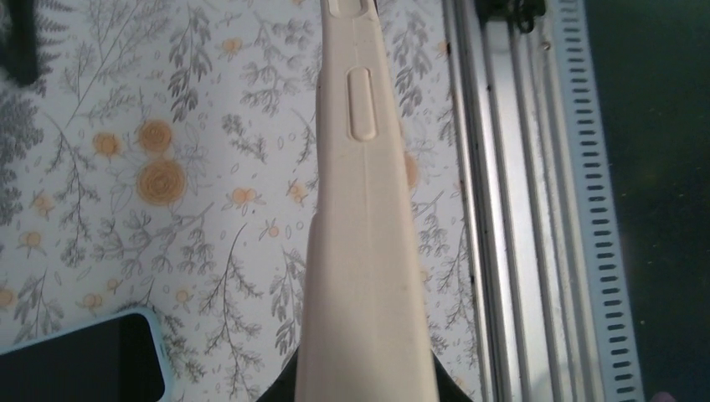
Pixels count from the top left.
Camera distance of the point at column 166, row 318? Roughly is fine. 29cm
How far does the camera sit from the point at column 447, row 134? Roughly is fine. 34cm
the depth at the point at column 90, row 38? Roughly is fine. 31cm
